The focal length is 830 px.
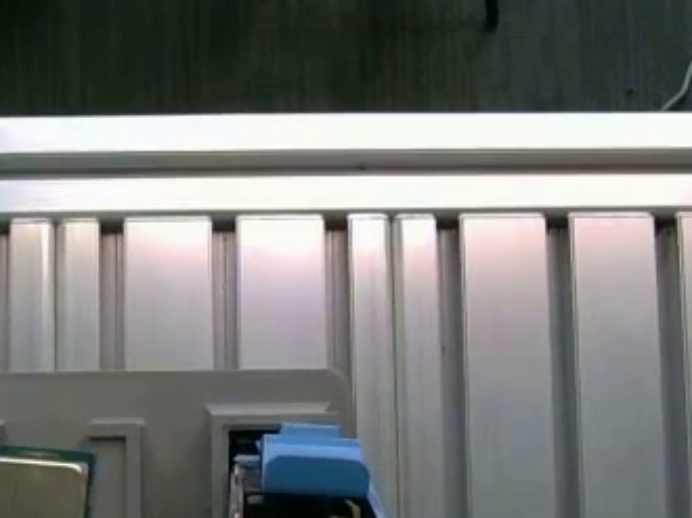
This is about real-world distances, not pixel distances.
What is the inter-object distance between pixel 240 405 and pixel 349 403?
0.123 ft

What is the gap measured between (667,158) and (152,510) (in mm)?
223

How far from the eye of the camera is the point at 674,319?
0.314 metres

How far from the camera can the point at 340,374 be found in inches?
11.38

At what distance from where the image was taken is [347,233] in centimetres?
30.2

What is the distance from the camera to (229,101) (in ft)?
3.802

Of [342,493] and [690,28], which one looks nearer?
[342,493]

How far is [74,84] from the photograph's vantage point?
113.2cm

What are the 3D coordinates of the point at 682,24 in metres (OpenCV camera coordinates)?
(0.472, -0.328, 1.282)

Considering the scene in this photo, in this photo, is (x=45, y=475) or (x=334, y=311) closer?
(x=45, y=475)

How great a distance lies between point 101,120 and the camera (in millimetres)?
293

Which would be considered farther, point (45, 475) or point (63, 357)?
point (63, 357)

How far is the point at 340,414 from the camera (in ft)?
0.912

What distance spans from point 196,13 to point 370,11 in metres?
0.243

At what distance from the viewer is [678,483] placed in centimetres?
30.3

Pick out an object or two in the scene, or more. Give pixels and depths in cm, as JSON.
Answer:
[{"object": "processor chip", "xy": [34, 508], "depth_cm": 24.7}]

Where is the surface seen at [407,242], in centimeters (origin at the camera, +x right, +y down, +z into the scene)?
(2.1, -0.5, 30.2)

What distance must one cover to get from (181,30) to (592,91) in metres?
0.581
